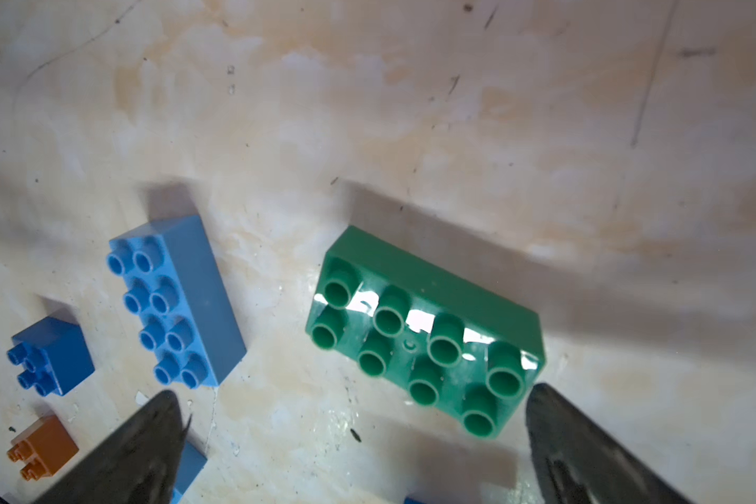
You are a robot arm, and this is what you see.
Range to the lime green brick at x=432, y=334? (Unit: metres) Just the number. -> 0.096
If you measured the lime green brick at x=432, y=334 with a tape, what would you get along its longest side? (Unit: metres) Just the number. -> 0.061
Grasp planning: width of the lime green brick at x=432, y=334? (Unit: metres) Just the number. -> 0.036
